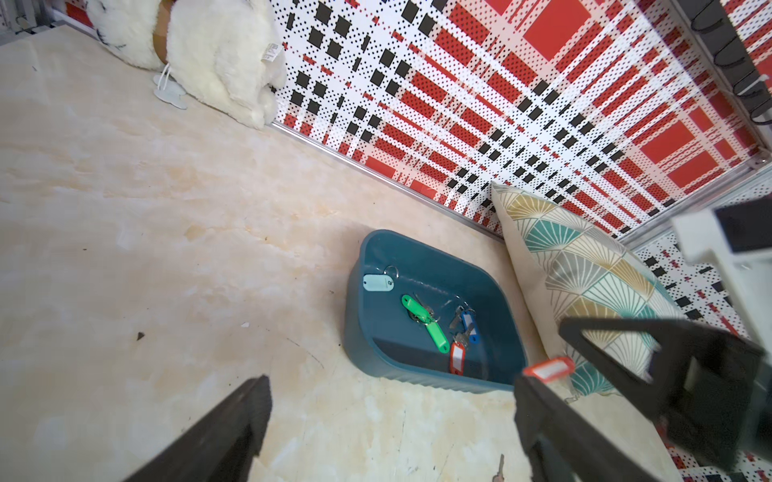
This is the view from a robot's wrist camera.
<question>which way should the gripper go, right or left, to give the green-tagged key at (x=414, y=307) more room?</question>
<answer>Left.</answer>
<question>Given the fingertips' 700 millimeters straight-line range, does the dark teal storage box at (x=427, y=273) lie out of range?</question>
<answer>No.</answer>
